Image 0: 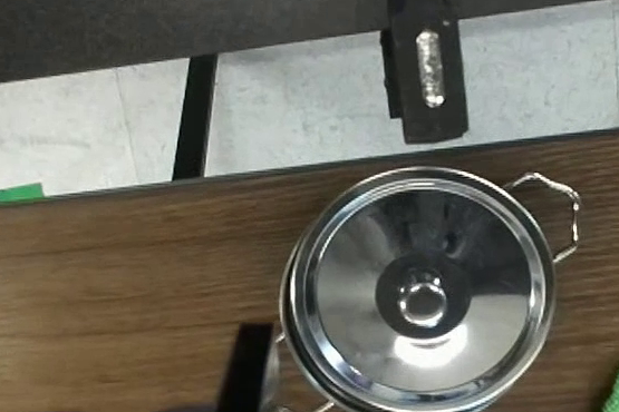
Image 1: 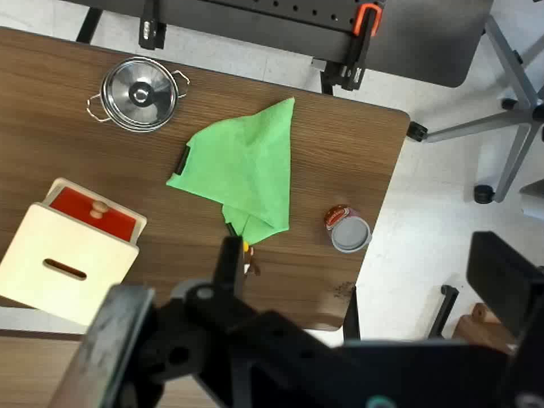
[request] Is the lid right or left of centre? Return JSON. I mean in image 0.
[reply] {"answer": "right"}
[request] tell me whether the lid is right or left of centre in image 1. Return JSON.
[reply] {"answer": "left"}
